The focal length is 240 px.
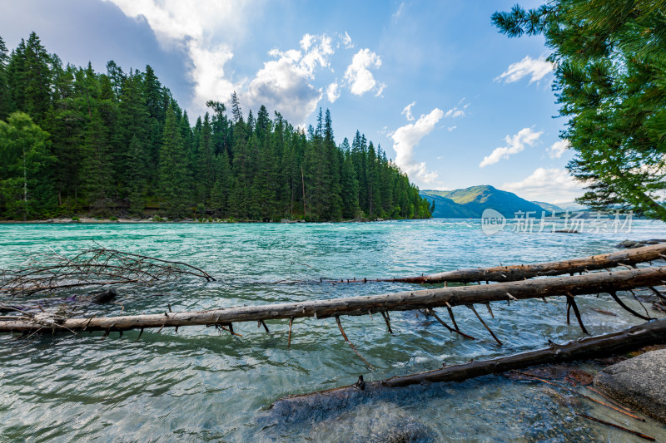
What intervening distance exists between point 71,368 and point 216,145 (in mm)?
79224

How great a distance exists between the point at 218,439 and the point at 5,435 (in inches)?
78.5

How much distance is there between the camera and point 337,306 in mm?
3176

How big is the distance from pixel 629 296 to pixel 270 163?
5855 cm

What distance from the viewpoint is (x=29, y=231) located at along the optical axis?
22156 millimetres

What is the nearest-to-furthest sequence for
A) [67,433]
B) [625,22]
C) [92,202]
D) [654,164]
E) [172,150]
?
[67,433]
[625,22]
[654,164]
[92,202]
[172,150]

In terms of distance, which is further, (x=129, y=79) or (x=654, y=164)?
(x=129, y=79)

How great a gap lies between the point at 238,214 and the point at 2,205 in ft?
108

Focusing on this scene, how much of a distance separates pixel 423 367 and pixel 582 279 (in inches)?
96.0

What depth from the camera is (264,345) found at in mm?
4008

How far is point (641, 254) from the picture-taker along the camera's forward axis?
14.4ft

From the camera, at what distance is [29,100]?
146 ft

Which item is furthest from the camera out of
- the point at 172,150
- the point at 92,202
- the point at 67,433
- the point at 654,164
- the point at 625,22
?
the point at 172,150

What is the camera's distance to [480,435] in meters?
2.13

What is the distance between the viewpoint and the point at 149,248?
1404cm

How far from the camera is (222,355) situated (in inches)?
145

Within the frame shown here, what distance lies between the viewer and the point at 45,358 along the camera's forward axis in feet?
11.4

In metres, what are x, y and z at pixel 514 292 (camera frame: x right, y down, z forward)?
(2.43, 0.96, 3.23)

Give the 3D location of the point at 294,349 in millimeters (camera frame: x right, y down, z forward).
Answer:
(-622, 2062, 3871)

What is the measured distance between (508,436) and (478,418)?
0.25 metres

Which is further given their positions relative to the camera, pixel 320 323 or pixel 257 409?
pixel 320 323

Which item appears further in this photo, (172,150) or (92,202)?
(172,150)

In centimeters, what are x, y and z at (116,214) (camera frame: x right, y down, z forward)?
(-3899, -120, 4328)
